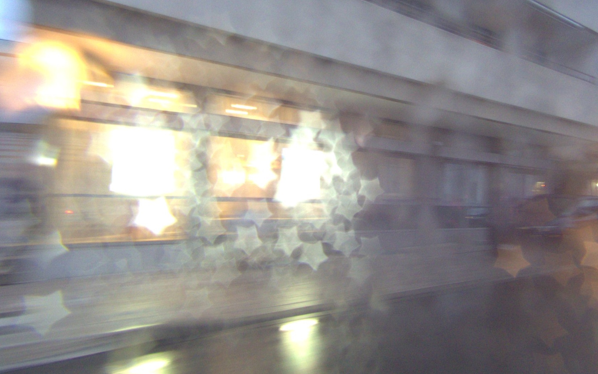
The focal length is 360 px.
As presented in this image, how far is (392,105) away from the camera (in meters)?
8.48

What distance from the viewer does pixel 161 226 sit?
7.29m

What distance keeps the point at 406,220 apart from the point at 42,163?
8638 millimetres

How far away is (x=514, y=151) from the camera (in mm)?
11960

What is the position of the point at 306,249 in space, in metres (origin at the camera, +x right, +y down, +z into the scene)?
(0.18, 1.43, 8.44)

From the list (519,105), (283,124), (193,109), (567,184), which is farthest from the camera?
(567,184)

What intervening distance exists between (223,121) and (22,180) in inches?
137

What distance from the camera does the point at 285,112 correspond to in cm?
869

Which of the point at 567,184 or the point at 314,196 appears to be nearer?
the point at 314,196

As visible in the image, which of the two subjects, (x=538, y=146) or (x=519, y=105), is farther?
(x=538, y=146)

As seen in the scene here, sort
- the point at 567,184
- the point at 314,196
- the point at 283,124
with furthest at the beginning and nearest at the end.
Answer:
the point at 567,184 > the point at 314,196 > the point at 283,124

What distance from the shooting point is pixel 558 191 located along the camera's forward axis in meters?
15.0

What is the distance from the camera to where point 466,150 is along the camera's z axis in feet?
35.3

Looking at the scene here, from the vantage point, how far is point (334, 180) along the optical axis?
337 inches

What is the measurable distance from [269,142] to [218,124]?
1.42m

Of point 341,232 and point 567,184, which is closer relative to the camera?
point 341,232

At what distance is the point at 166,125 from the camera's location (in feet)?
23.2

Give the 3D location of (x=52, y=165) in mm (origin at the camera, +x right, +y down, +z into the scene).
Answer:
(-4239, -357, 6336)

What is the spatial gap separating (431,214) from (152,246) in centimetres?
767

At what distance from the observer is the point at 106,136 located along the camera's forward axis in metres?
6.74

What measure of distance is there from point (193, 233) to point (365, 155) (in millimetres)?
4964

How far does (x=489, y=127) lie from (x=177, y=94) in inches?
342

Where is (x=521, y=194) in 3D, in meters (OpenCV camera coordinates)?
(8.09, 0.25, 12.55)
